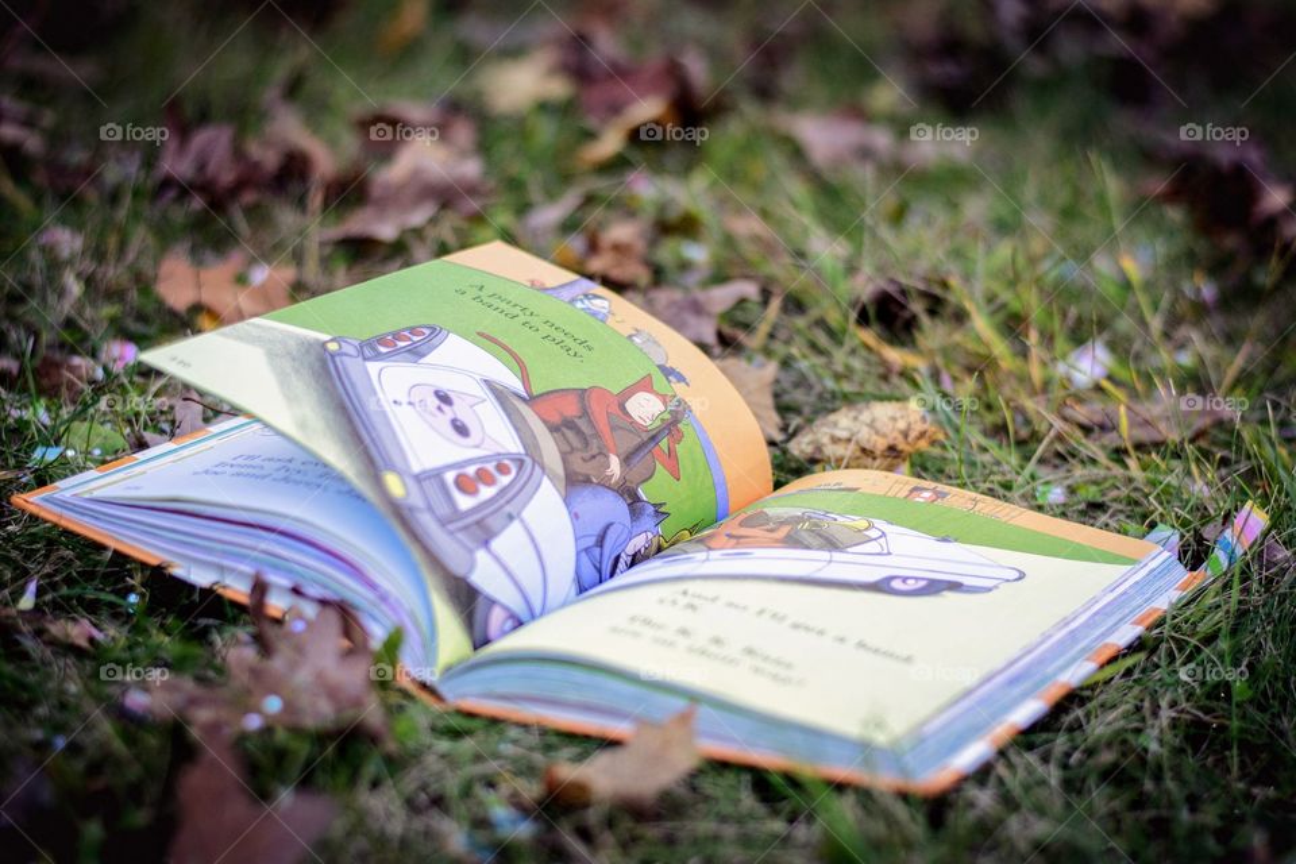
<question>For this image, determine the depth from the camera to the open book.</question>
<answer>Maybe 539 millimetres.</answer>
